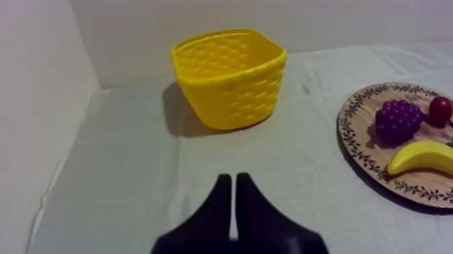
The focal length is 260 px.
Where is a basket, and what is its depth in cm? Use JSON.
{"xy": [236, 98], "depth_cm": 40.8}
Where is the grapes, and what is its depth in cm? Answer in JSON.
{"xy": [398, 119], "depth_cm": 33.9}
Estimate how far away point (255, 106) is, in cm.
43.2
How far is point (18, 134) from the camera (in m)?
0.34
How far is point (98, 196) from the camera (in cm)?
38.2
